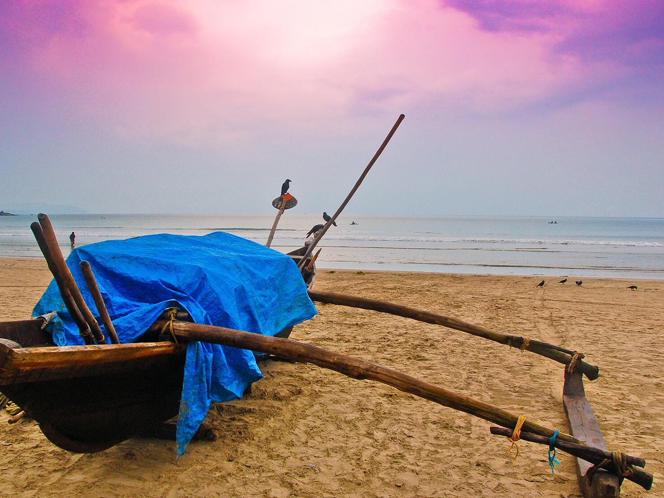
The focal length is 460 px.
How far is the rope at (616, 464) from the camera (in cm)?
248.8
